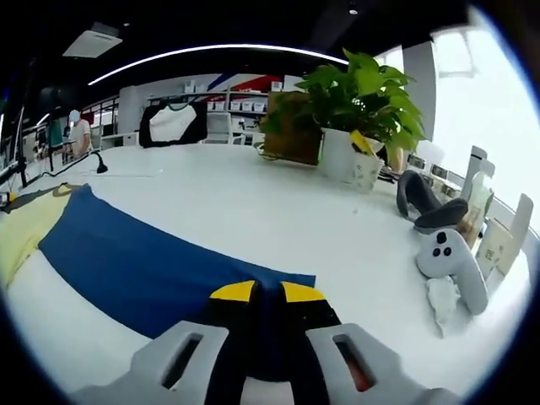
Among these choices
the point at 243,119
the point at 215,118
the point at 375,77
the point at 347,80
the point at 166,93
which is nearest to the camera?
the point at 375,77

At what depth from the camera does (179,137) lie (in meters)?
0.884

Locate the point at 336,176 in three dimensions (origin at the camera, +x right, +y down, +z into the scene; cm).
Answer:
(17.1, -6.3, 42.2)

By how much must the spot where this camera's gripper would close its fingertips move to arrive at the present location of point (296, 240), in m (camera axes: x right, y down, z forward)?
(0.019, -0.014, 0.057)

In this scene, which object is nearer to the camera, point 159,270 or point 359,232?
point 159,270

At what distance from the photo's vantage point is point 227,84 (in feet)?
14.019

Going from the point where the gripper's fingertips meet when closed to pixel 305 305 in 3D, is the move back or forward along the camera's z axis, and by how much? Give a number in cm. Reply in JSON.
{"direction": "back", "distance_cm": 5.0}

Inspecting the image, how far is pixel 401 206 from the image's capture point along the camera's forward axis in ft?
0.910

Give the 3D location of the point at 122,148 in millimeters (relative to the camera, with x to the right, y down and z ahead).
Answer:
(-859, -318, 756)

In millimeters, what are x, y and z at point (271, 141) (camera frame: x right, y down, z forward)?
(12, -221, 624)

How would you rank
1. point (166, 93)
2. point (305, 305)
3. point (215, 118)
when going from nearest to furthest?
1. point (305, 305)
2. point (215, 118)
3. point (166, 93)

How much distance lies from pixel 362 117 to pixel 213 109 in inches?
198.19

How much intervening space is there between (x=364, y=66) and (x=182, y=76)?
5911mm

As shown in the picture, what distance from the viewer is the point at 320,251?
16.9 centimetres

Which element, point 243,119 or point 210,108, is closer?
point 243,119

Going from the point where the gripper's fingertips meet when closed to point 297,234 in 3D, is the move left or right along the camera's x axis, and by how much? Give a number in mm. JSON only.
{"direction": "right", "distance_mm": 22}

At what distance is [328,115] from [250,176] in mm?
244

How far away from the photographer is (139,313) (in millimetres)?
78

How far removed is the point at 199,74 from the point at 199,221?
5821 mm

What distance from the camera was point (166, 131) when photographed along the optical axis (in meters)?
0.876

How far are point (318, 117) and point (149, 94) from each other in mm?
6436

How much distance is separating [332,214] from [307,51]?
3775mm

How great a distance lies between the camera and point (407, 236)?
0.206 metres

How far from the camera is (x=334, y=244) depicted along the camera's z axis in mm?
183

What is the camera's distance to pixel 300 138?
0.571 meters

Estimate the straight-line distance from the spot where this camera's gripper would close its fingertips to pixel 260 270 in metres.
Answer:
0.019
